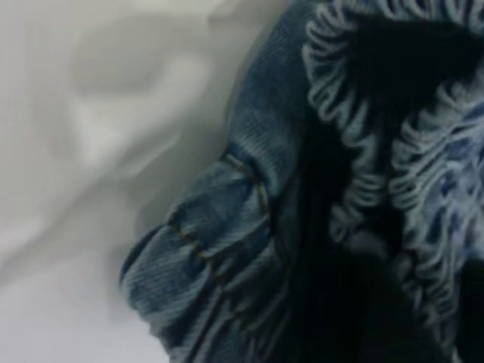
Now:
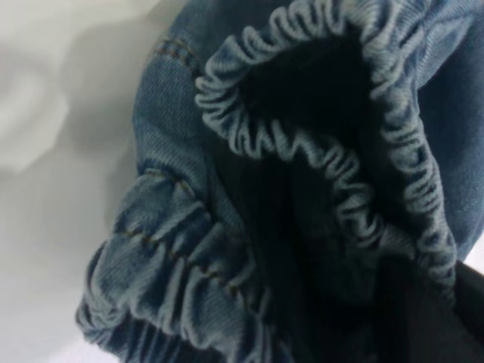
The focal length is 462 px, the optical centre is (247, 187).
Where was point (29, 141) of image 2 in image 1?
[173, 110]
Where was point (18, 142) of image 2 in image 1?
[160, 111]
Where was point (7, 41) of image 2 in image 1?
out of view
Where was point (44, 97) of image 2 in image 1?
[193, 52]
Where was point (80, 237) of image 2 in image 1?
hidden
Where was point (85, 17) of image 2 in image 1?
out of view
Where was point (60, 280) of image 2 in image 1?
hidden
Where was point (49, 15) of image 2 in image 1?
out of view
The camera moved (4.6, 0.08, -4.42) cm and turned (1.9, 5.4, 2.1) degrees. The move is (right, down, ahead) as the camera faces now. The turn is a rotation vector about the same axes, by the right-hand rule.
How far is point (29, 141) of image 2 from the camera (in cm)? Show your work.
Same point in image 1: (173, 110)
Lens distortion: small
Corrected for the turn = (173, 110) rotated by (-1.9, -5.4, -2.1) degrees = (125, 128)
Shift in x = 125 − 29 = 96 px
Pixels from centre = 125 − 247 = -122 px
Depth = (focal length × move right − pixels from centre × move ahead) / shift = (462 × 4.6 − (-122) × (-4.42)) / 96 = (2125.2 − 539.24) / 96 = 1585.96 / 96 = 16.5 cm
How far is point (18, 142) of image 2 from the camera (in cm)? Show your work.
Same point in image 1: (160, 111)
Lens distortion: small
Corrected for the turn = (160, 111) rotated by (-1.9, -5.4, -2.1) degrees = (112, 129)
Shift in x = 112 − 18 = 94 px
Pixels from centre = 112 − 247 = -135 px
Depth = (focal length × move right − pixels from centre × move ahead) / shift = (462 × 4.6 − (-135) × (-4.42)) / 94 = (2125.2 − 596.7) / 94 = 1528.5 / 94 = 16.3 cm
